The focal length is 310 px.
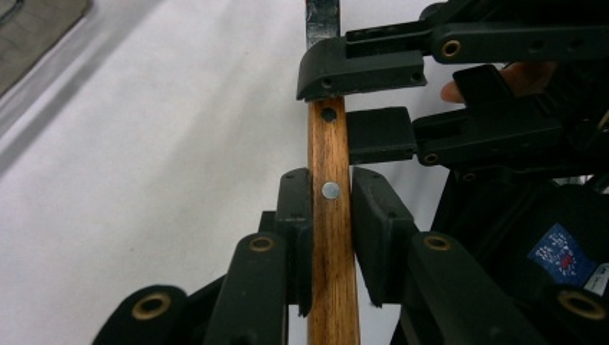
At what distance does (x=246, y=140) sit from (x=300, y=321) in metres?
0.104

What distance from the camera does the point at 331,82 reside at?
0.088 meters

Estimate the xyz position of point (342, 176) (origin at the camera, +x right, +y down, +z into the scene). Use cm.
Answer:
(1.1, 0.1, 9.2)

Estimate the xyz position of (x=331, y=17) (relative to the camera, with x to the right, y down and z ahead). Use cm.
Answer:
(0.9, -5.5, 11.0)

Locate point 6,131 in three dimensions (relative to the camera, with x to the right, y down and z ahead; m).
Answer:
(-0.151, -0.021, 0.157)

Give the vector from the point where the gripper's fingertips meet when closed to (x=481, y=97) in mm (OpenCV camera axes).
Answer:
(64, -39, 15)

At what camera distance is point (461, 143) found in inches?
4.77

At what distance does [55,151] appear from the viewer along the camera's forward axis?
0.159 metres

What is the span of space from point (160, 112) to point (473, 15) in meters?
0.159

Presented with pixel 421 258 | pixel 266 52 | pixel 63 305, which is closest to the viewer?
pixel 421 258

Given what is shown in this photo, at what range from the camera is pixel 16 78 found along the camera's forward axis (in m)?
0.159

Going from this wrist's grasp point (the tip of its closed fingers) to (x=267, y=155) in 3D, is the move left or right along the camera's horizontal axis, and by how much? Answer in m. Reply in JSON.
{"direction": "left", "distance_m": 0.031}

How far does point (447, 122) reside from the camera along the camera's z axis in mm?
127

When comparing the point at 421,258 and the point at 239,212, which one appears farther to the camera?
the point at 239,212

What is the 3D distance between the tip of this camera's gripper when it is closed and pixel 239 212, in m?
0.075

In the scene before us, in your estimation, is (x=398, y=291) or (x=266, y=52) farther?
(x=266, y=52)

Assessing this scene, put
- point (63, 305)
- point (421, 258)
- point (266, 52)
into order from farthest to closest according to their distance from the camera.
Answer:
point (266, 52)
point (63, 305)
point (421, 258)

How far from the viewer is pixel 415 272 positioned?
63 millimetres

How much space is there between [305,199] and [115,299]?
12.5cm

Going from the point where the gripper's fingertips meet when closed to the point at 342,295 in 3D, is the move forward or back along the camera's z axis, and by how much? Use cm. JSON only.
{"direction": "back", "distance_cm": 3.2}

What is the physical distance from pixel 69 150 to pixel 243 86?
99mm

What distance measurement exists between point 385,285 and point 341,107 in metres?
0.055

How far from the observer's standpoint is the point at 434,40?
7.9cm

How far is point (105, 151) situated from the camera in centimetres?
16.4

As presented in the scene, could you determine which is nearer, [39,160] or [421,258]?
[421,258]

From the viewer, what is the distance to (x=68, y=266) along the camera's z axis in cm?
14.7
